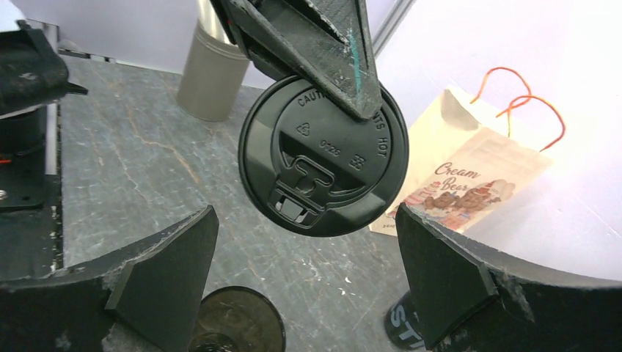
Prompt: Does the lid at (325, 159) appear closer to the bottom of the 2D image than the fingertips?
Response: no

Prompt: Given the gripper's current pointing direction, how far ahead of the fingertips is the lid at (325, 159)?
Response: about 0.025 meters

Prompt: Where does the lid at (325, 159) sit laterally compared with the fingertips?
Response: right: 0.009 meters

